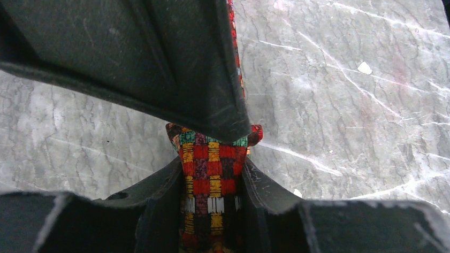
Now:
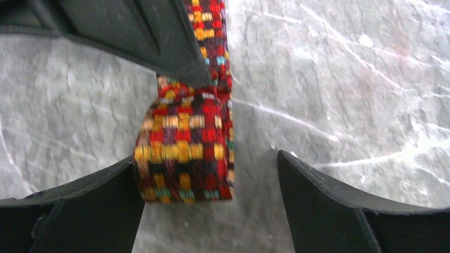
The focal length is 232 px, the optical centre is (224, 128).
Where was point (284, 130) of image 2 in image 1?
[287, 167]
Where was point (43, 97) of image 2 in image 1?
[28, 140]
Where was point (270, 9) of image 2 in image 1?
[266, 36]
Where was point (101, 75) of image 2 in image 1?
[91, 113]
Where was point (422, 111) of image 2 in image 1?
[422, 140]
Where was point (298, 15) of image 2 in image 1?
[295, 42]
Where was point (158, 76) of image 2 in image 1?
moved
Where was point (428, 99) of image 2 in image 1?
[428, 128]
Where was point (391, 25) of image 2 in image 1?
[389, 51]
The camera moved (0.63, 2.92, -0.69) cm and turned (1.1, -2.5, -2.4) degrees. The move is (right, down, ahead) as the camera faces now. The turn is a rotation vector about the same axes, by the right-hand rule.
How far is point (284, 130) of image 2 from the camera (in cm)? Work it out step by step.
Same point in image 1: (287, 167)
Lens distortion: small
With the camera's turn undone = (287, 167) rotated by (-1.1, 2.5, 2.4) degrees = (296, 175)
Disparity in y = 175 - 130 = 45 px
Pixels from centre = 175 - 128 = 47 px
Depth = (focal length * move down - pixels from centre * move ahead) / disparity = (232 * 2.92 - 47 * (-0.69)) / 45 = (677.44 - (-32.43)) / 45 = 709.87 / 45 = 15.8 cm
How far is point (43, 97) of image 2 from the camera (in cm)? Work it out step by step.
Same point in image 1: (28, 140)
Lens distortion: small
With the camera's turn undone = (28, 140) rotated by (-1.1, 2.5, 2.4) degrees = (44, 136)
Disparity in y = 136 - 97 = 39 px
Pixels from centre = 136 - 128 = 8 px
Depth = (focal length * move down - pixels from centre * move ahead) / disparity = (232 * 2.92 - 8 * (-0.69)) / 39 = (677.44 - (-5.52)) / 39 = 682.96 / 39 = 17.5 cm
